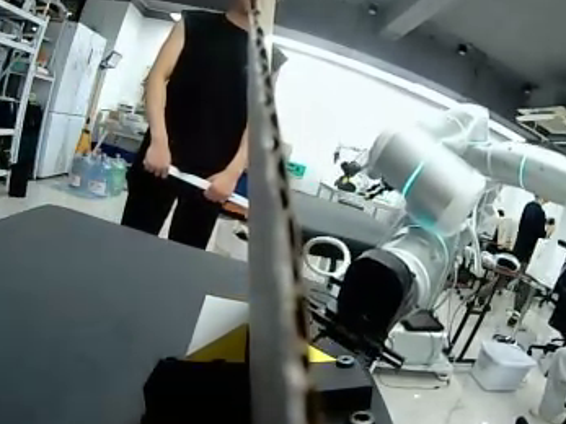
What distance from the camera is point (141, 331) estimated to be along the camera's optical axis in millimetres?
373

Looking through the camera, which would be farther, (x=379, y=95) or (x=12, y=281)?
(x=379, y=95)

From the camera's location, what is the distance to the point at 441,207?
1.440 feet

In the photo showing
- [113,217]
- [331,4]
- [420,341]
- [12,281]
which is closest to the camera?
[12,281]

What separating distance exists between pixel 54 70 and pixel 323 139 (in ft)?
11.924

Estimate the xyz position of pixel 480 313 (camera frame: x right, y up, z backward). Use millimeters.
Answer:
(1331, -685, -1970)

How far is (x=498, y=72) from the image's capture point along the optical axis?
4.442m

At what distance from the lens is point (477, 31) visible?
3535mm

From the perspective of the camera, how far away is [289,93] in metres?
4.637

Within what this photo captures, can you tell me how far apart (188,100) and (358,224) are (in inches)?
42.50

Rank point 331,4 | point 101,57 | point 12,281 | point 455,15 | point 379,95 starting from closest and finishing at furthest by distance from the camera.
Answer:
point 12,281 → point 455,15 → point 101,57 → point 331,4 → point 379,95

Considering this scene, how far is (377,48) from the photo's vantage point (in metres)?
4.352

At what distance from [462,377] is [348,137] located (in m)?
3.644

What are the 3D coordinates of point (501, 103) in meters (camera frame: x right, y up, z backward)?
(3.566, 1.712, -4.565)

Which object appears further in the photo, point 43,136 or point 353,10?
point 353,10

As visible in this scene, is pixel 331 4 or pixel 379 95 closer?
pixel 331 4

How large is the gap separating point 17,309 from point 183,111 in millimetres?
851

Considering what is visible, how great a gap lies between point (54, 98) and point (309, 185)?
347.9 cm

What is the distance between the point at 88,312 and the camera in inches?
14.45

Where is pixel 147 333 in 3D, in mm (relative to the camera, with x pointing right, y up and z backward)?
(-161, -148, -374)

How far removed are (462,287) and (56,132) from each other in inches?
217.84

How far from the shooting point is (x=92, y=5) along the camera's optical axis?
146.82 inches

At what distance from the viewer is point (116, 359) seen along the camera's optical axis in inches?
12.10
